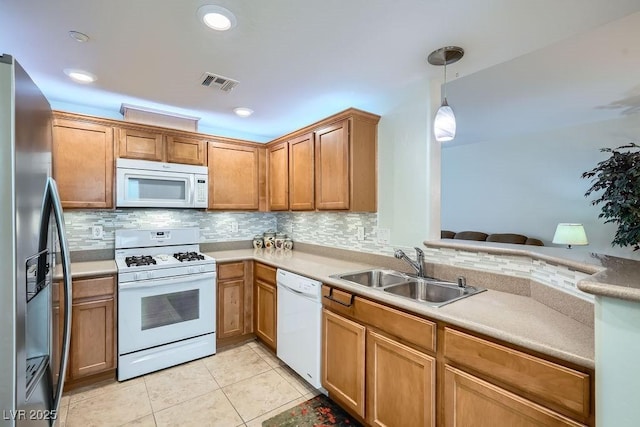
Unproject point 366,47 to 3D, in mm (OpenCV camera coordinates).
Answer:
(289, -1030, 1783)

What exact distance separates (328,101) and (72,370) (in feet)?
9.99

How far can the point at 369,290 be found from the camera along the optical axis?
1.79 metres

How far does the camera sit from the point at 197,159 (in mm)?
3078

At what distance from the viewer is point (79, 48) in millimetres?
1788

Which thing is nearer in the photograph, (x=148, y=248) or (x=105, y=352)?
(x=105, y=352)

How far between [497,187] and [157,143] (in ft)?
17.3

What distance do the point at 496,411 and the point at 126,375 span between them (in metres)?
2.65

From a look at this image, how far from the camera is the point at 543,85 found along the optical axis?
268cm

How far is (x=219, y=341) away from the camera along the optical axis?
113 inches

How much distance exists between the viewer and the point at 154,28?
1596 mm

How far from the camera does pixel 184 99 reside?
104 inches

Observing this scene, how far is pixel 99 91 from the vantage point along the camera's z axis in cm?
245

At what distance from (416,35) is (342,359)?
2080mm

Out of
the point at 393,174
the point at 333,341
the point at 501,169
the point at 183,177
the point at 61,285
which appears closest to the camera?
the point at 61,285

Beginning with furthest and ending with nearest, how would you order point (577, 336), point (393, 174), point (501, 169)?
point (501, 169), point (393, 174), point (577, 336)

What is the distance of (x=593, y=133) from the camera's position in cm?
407

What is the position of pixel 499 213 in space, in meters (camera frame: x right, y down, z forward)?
(3.18, 0.00, 5.09)

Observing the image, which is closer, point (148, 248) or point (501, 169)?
point (148, 248)

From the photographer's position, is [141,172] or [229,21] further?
[141,172]

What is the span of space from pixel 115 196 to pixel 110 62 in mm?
1187

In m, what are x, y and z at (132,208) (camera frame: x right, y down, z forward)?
(-1.89, -0.05, 2.90)

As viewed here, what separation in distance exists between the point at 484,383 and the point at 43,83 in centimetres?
355
